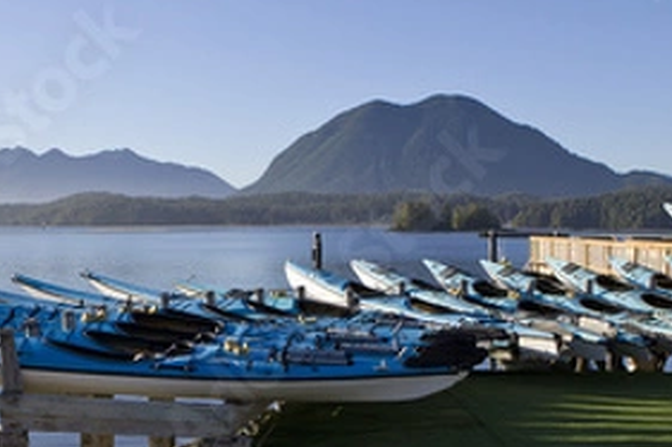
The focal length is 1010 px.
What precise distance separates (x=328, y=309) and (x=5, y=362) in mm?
8727

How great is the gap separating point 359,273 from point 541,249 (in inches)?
291

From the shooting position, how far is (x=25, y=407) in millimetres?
10300

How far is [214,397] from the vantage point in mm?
11099

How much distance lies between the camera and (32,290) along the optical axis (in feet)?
70.5

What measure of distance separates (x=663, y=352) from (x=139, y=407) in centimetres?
810

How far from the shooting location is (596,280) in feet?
63.8

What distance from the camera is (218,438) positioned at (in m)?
9.74

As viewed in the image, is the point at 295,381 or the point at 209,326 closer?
the point at 295,381

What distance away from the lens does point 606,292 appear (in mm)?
18672

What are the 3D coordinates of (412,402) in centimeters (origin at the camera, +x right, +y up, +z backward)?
(94, -220, -1219)

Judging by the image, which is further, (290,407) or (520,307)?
(520,307)

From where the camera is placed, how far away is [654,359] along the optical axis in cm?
1469

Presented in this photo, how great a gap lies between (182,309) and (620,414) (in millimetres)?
7434

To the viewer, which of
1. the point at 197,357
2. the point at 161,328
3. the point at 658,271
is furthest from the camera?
the point at 658,271

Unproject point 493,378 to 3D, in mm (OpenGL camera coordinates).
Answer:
(2201, -2170, -13883)

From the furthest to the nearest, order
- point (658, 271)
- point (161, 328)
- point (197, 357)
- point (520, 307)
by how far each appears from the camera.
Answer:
point (658, 271) > point (520, 307) > point (161, 328) > point (197, 357)

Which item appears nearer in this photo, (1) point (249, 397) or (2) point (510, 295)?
(1) point (249, 397)

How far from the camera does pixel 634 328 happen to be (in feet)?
48.4

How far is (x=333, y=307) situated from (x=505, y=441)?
8687 mm

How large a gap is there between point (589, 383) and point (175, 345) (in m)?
5.54

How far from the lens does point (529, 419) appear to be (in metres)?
10.9

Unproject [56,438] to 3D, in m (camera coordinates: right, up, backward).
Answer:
(-6.41, -4.95, -23.07)
